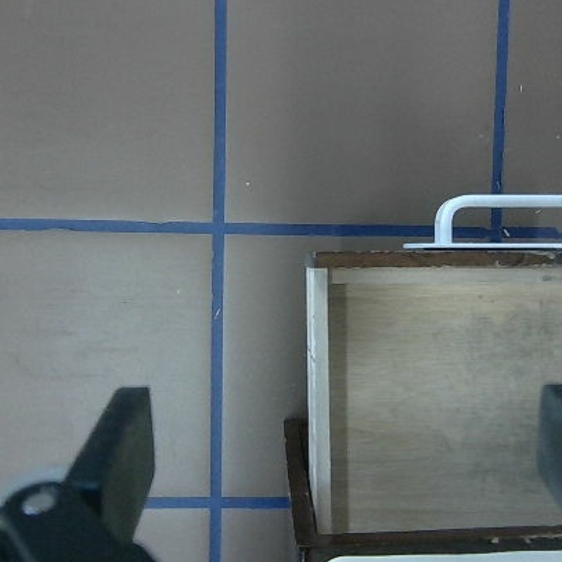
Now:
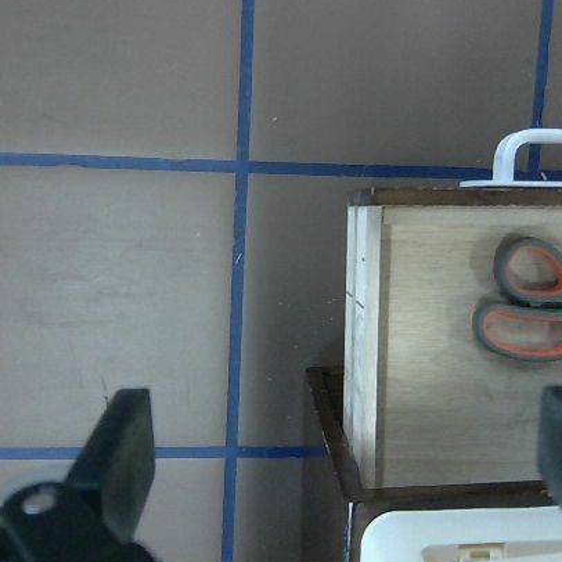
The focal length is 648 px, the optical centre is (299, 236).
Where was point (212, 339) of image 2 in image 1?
[193, 392]
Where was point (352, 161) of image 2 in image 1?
[323, 221]
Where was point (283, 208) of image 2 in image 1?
[258, 266]
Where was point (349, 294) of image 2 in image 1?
[308, 348]
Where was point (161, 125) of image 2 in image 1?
[144, 191]
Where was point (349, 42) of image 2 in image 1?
[318, 111]
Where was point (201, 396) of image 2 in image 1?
[183, 447]
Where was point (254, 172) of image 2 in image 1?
[229, 233]
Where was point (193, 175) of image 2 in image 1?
[174, 236]
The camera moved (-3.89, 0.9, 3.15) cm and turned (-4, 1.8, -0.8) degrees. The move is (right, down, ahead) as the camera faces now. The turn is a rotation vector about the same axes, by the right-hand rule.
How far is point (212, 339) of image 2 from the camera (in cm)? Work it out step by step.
Same point in image 1: (193, 392)
Lens distortion: small
Corrected for the turn = (193, 392) rotated by (4, -1.8, 0.8) degrees = (172, 344)
Disparity in x = 172 − 212 = -40 px
Pixels from centre = 172 − 299 = -127 px
Depth = (focal length × move right − pixels from centre × move ahead) / disparity = (648 × (-3.89) − (-127) × 3.15) / (-40) = (-2520.72 − (-400.05)) / (-40) = -2120.67 / (-40) = 53.0 cm
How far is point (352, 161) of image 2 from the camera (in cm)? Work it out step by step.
Same point in image 1: (323, 221)
Lens distortion: small
Corrected for the turn = (323, 221) rotated by (4, -1.8, 0.8) degrees = (303, 176)
Disparity in x = 303 − 352 = -49 px
Pixels from centre = 303 − 299 = 4 px
Depth = (focal length × move right − pixels from centre × move ahead) / disparity = (648 × (-3.89) − 4 × 3.15) / (-49) = (-2520.72 − 12.6) / (-49) = -2533.32 / (-49) = 51.7 cm
